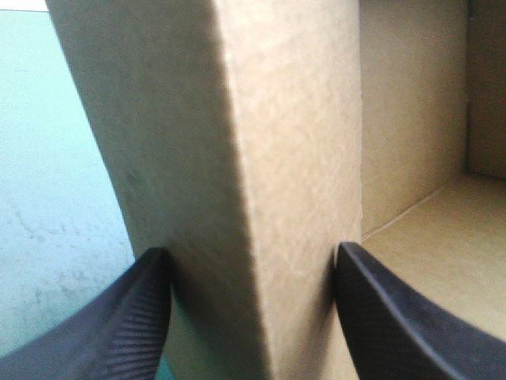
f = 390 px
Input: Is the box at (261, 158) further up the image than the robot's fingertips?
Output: yes
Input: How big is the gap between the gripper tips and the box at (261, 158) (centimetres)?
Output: 5.6
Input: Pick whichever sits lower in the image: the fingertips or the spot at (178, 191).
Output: the fingertips
